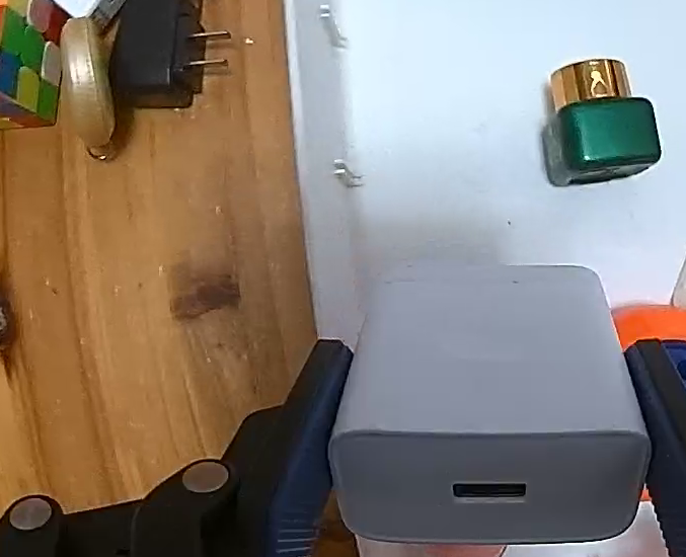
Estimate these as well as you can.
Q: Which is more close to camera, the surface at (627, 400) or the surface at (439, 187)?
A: The surface at (627, 400).
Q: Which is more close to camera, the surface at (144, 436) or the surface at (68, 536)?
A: The surface at (68, 536).
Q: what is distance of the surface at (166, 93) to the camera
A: 24.0 cm.
